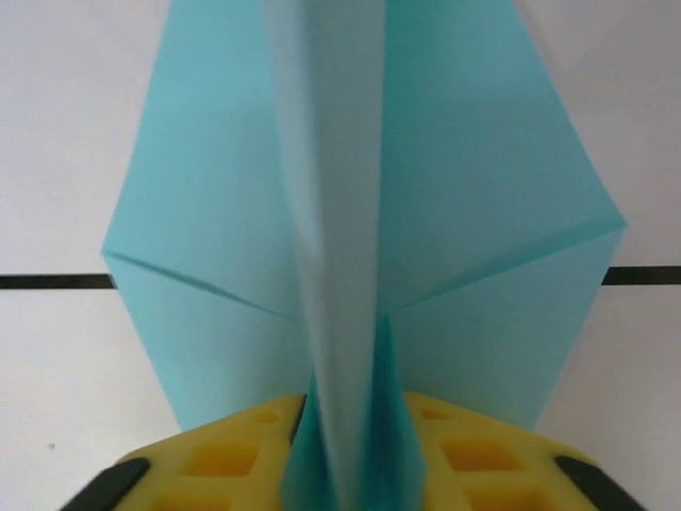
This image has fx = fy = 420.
* **the turquoise-blue paper plane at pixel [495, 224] axial distance ahead of gripper:** 1.6 cm
* **wrist-cam fingertip alignment to the turquoise-blue paper plane:** 3.1 cm right and 3.9 cm up
